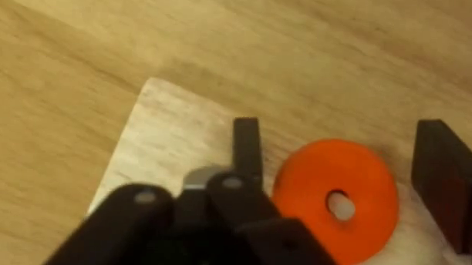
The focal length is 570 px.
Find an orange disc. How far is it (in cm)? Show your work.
Pixel: (333, 166)
Endpoints: (294, 153), (389, 237)
Span in the image = sqrt((389 - 294)^2 + (237 - 153)^2) = 127 px
Real span: about 3.7 cm
Distance from the camera = focal length * real span / span in the image = 570 * 3.7 / 127 = 16.6 cm
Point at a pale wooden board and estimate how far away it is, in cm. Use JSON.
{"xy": [175, 141], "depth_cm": 17.5}
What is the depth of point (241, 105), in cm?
18.7
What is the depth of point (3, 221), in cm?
18.3
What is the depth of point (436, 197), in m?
0.152
